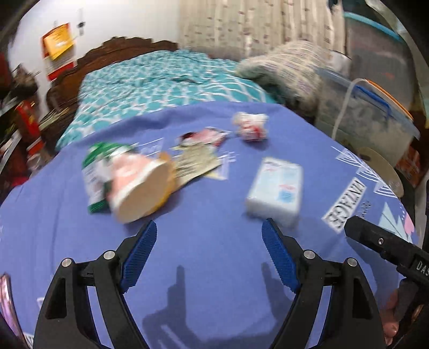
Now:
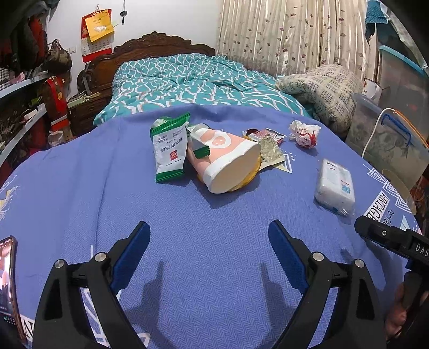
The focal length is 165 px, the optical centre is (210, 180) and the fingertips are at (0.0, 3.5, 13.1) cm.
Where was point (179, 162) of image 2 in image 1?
[100, 194]
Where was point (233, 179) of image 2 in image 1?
[143, 206]
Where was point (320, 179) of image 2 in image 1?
[251, 189]
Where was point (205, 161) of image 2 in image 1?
[110, 194]
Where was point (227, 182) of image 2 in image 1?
[136, 210]
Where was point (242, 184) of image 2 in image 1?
[155, 208]
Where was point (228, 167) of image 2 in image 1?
[129, 198]
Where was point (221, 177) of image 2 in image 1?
[126, 207]
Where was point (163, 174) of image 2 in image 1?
[93, 205]
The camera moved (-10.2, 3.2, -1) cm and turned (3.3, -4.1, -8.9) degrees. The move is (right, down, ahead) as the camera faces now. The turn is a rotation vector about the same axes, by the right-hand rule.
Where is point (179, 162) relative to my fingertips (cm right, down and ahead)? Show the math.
In image 1: (100, 194)
Lens distortion: too large to triangulate
Depth by eye ≈ 21.0 cm
Right of the camera = (x - centre x) × depth / focal length = (179 - 210) × 21.0 / 165 = -3.9 cm
Down from the camera = (y - centre y) × depth / focal length = (162 - 180) × 21.0 / 165 = -2.3 cm
From the fingertips = (right, down, depth) - fingertips = (-3.9, -2.3, 21.0) - (0.0, 3.5, 13.1) = (-3.9, -5.8, 7.9) cm
If I closed now, would that point be between the fingertips? no
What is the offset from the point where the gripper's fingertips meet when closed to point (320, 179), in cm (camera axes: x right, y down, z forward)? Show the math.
In image 1: (251, 189)
Lens distortion: too large to triangulate
Depth by eye ≈ 20.2 cm
Right of the camera ≈ 16.2 cm
Down from the camera ≈ -0.2 cm
From the fingertips = (right, down, depth) - fingertips = (16.2, -0.2, 20.2) - (0.0, 3.5, 13.1) = (16.2, -3.7, 7.1) cm
If I closed now, would that point be between the fingertips? no
